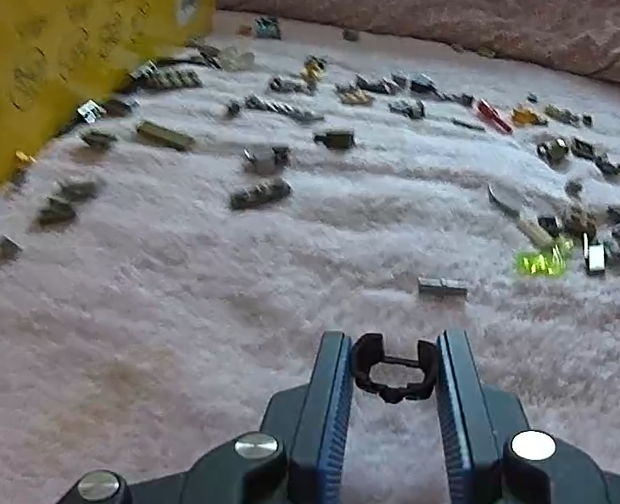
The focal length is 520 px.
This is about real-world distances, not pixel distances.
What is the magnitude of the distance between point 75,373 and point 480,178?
18.9cm

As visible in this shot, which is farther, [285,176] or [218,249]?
[285,176]

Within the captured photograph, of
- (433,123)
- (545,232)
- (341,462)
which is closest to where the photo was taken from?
(341,462)

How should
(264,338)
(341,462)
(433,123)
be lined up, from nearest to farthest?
(341,462)
(264,338)
(433,123)

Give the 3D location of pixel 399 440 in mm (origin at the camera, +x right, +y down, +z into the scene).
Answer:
(21, 47, 122)

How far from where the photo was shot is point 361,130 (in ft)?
0.89

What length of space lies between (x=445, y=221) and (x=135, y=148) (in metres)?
0.14

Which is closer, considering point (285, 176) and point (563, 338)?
point (563, 338)

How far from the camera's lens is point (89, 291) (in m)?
0.15

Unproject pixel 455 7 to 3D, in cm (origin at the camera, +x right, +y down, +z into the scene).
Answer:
(14.5, -25.5, 48.5)

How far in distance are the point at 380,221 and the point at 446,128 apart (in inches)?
4.95

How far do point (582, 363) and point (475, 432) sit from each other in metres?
0.09

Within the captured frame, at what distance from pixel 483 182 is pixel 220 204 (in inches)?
4.72

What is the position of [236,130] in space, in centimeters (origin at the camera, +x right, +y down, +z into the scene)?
(-3.7, -5.8, 24.8)

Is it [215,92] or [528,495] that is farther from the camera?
[215,92]

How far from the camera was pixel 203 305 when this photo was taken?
0.500 feet

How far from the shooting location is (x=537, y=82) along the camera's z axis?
429mm

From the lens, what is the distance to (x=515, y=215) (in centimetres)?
20.8

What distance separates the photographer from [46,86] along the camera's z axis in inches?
8.19

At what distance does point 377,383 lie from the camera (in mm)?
122

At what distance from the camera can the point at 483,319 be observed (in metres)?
0.16

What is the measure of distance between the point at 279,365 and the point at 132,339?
41 mm

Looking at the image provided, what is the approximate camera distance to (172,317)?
0.478 ft
